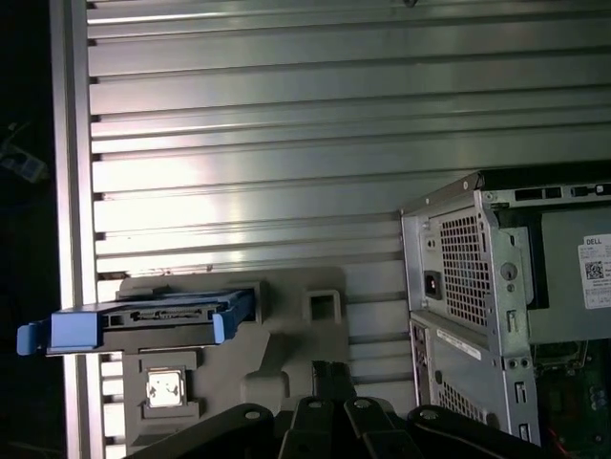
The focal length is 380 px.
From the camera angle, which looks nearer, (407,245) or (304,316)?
(304,316)

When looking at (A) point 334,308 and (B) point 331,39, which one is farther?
(B) point 331,39

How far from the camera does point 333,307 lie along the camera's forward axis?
348 mm

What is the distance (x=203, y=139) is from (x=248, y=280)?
149mm

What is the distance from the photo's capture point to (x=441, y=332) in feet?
0.935

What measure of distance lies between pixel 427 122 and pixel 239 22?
220 mm

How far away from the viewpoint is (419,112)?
386mm

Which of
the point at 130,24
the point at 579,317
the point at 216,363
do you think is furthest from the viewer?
the point at 130,24

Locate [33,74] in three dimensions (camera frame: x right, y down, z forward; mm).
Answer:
(-877, -517, 1206)

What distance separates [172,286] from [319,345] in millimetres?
154

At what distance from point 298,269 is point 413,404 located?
0.175 metres

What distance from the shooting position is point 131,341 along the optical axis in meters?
0.216

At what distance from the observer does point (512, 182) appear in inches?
8.31

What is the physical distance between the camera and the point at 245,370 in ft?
1.186

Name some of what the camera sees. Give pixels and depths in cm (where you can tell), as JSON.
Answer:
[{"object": "disk", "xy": [154, 323], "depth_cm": 21.7}, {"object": "grey holder", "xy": [287, 353], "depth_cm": 36.4}, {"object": "computer case", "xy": [478, 286]}]

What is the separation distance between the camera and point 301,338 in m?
0.365

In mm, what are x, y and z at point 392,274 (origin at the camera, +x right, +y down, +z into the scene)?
(87, 40, 376)

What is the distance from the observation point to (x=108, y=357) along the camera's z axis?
14.58 inches
